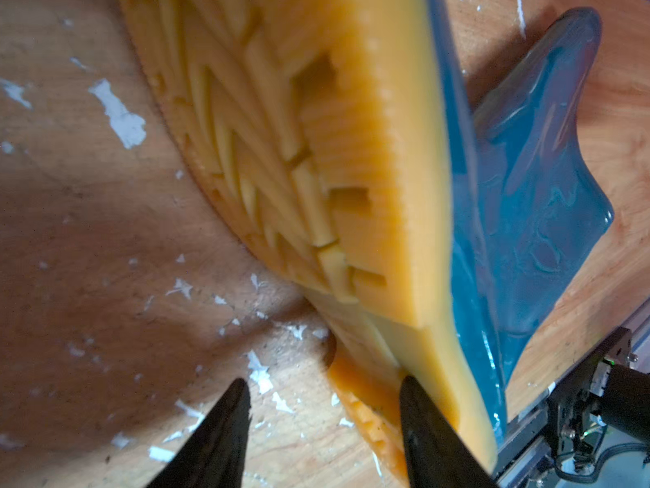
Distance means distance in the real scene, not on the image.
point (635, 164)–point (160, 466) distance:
51.5 centimetres.
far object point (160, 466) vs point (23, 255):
Point (160, 466).
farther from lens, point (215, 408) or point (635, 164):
Point (635, 164).
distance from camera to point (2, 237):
7.8 centimetres.
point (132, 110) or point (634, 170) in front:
Point (132, 110).
